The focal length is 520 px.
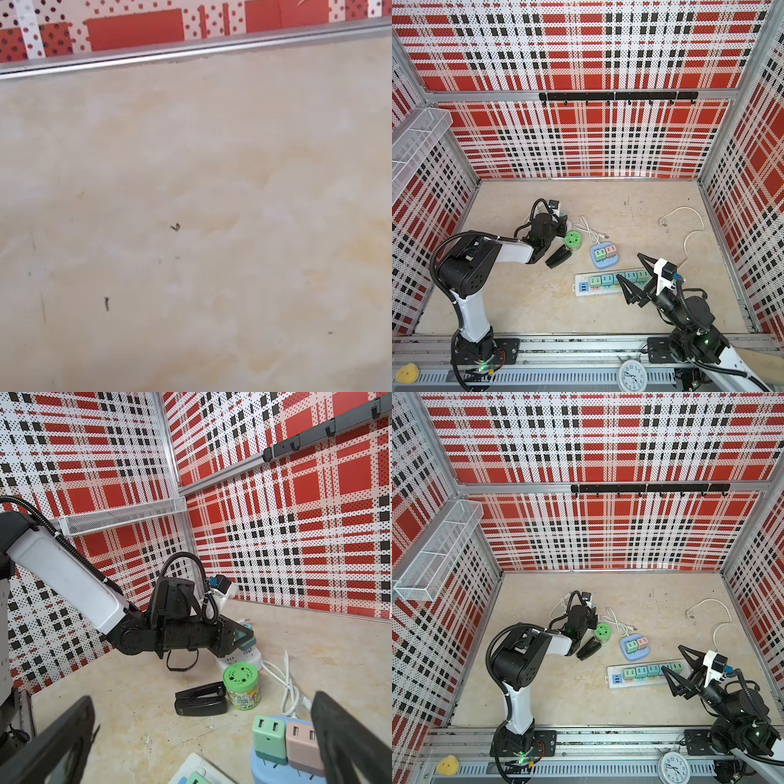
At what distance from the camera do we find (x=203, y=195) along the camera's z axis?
0.260 m

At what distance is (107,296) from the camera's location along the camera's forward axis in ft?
0.724

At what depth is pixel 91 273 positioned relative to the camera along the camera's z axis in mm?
230

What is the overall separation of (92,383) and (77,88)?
0.183m

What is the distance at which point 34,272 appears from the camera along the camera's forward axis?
231mm

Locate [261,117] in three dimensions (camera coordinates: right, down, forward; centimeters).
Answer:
(3.9, -4.0, 30.3)

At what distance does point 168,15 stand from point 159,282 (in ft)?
0.759

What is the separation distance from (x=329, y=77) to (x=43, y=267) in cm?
20.1

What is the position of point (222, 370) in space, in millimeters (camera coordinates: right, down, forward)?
(11, 62, 194)

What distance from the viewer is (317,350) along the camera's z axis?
19.7cm

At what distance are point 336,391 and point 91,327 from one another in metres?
0.098

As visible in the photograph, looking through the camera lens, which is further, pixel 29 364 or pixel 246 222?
pixel 246 222

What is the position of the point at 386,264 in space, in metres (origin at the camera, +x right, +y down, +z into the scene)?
(0.086, 0.029, 0.225)

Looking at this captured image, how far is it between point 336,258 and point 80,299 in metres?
0.111

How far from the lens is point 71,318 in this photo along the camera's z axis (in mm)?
214

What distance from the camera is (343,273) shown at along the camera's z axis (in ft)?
0.734

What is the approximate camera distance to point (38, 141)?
0.294 m

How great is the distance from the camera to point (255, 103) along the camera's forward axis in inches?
12.25
